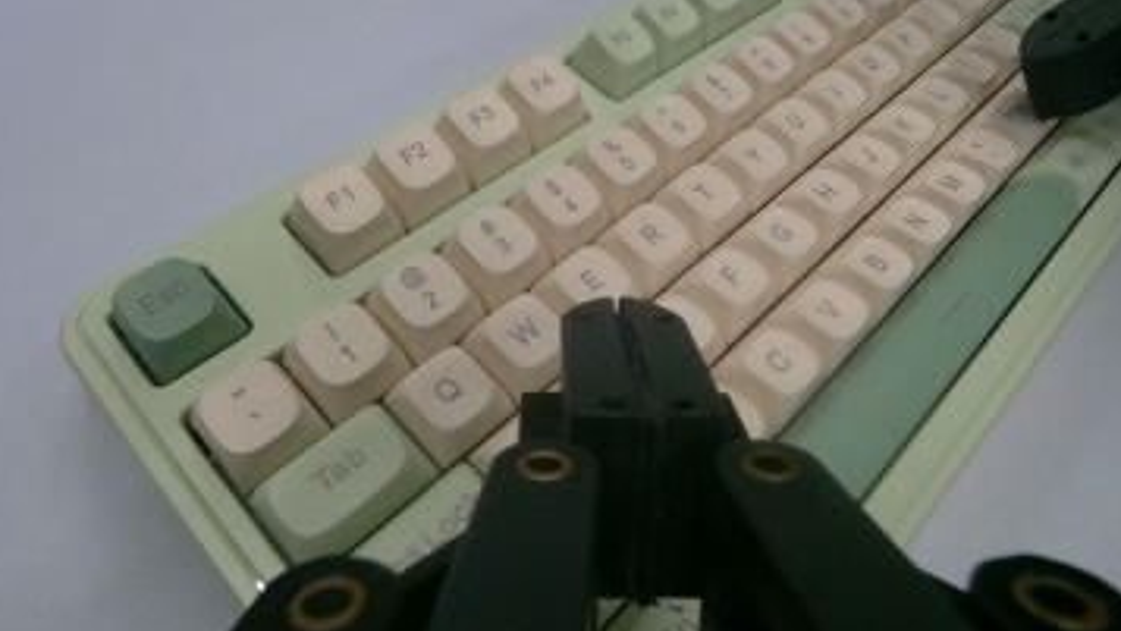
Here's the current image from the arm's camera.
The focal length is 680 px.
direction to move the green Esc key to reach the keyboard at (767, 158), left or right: right
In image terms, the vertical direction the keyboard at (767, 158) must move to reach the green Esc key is down.
